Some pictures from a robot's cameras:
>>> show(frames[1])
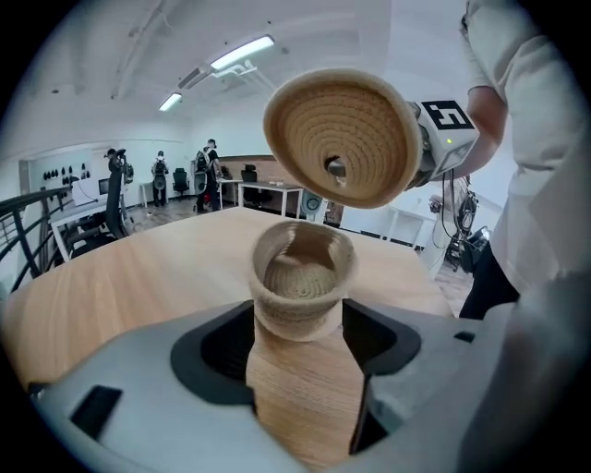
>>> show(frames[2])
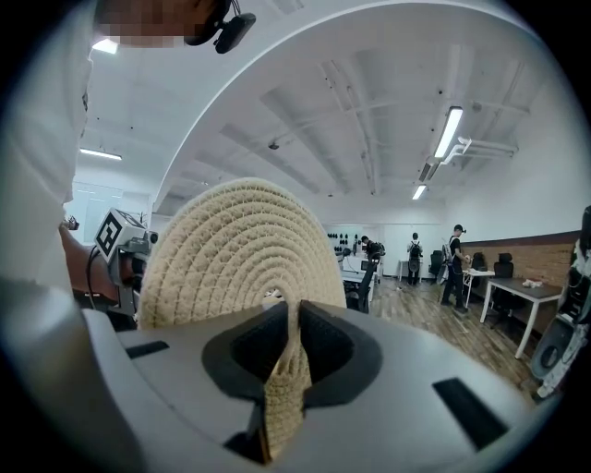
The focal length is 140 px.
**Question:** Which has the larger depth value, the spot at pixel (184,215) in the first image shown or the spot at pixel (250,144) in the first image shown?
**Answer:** the spot at pixel (250,144) in the first image shown

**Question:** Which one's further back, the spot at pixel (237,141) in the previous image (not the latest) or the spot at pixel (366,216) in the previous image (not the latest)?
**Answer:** the spot at pixel (237,141) in the previous image (not the latest)

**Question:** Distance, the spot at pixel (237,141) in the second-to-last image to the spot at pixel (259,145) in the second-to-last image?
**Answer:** approx. 0.79 m

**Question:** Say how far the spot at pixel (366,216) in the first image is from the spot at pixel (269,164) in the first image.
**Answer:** approx. 2.52 m

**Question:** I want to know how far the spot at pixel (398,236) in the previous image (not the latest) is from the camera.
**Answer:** approx. 2.50 m

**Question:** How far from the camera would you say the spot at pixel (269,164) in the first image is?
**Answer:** approx. 3.12 m

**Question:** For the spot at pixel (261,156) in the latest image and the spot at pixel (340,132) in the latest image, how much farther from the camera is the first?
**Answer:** approx. 1.14 m

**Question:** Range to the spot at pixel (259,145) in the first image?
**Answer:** approx. 3.00 m

